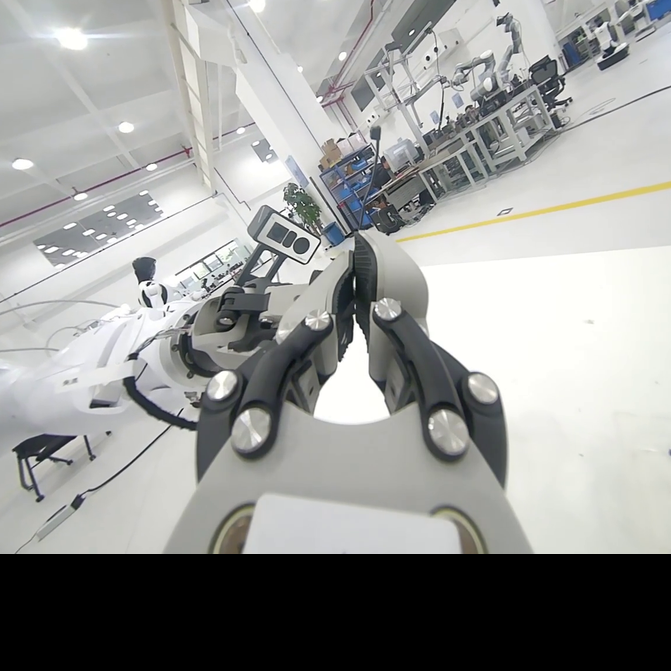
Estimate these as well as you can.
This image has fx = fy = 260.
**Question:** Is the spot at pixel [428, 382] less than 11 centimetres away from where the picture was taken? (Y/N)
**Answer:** Y

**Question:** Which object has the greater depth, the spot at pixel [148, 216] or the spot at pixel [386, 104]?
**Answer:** The spot at pixel [148, 216]

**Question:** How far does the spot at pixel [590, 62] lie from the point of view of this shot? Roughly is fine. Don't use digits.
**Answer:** Four hundred thirty-five centimetres

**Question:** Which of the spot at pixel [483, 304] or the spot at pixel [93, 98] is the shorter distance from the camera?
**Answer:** The spot at pixel [483, 304]

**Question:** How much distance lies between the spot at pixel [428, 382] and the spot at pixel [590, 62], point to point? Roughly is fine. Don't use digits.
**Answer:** Seven hundred eighty-nine centimetres

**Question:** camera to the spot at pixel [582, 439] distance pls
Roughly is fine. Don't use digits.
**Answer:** Twenty-seven centimetres

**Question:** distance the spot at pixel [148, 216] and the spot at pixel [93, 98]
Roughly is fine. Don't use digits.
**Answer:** Two hundred sixty-five centimetres

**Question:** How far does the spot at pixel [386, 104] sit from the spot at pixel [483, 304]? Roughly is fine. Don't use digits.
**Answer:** Four hundred ninety-eight centimetres

